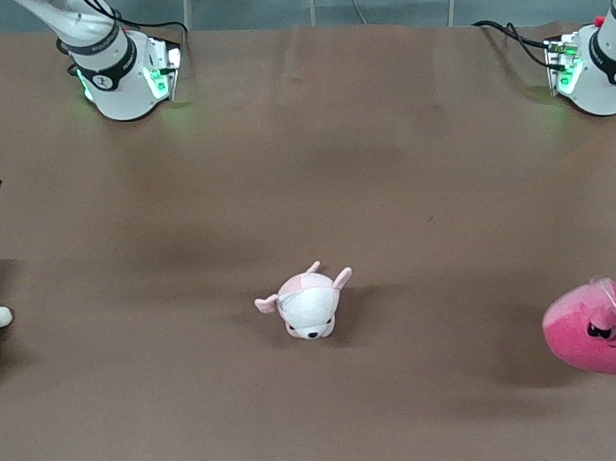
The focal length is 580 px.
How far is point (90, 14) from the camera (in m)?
1.066
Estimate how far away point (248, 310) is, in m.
1.138
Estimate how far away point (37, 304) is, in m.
1.144
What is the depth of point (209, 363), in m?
1.100
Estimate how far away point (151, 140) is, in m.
1.279
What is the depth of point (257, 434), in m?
1.052
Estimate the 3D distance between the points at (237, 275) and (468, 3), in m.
1.885
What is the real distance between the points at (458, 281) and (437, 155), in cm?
29.2
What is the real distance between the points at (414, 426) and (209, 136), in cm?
76.1
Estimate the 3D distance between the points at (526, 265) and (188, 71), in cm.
87.3
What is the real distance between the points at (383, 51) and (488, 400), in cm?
82.4
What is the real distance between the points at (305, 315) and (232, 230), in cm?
34.2
